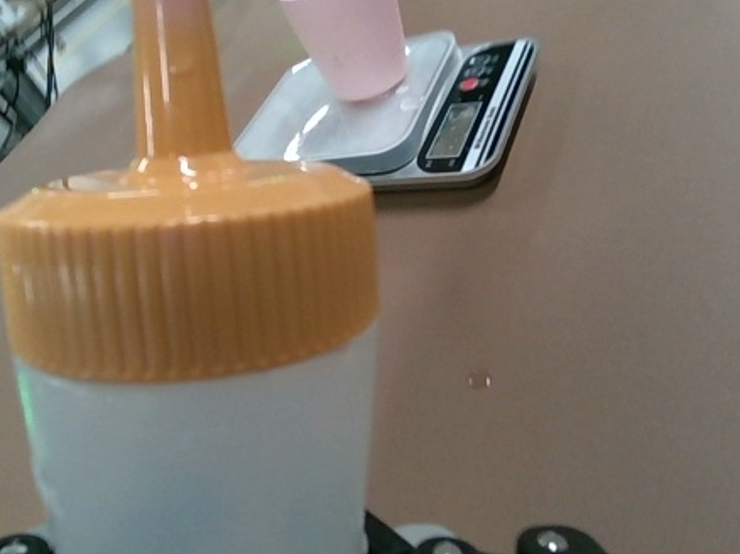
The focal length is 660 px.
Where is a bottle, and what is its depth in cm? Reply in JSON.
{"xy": [190, 289], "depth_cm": 7.4}
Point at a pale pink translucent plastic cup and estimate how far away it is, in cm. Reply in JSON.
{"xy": [340, 4], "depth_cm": 39.0}
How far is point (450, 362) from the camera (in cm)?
31.0
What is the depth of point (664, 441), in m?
0.242
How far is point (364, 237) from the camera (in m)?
0.087
